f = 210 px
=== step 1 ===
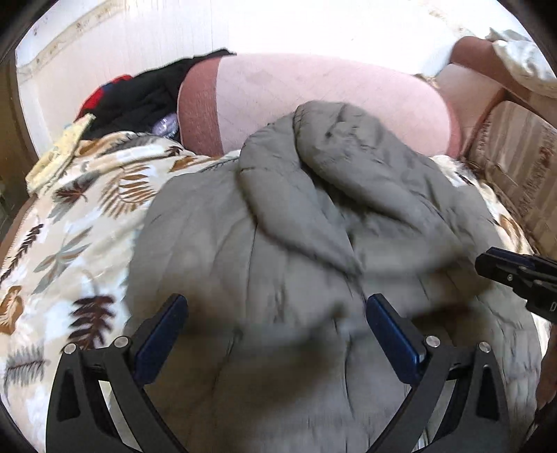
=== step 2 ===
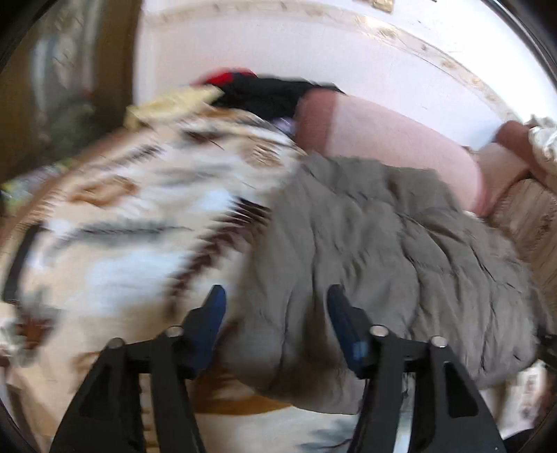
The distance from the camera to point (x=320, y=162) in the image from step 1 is 0.19 m.
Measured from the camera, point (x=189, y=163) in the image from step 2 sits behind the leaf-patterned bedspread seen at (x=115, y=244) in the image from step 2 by 0.20 m.
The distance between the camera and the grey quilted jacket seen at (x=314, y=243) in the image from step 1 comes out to 0.15 m.
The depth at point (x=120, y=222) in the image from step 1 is 0.24 m.
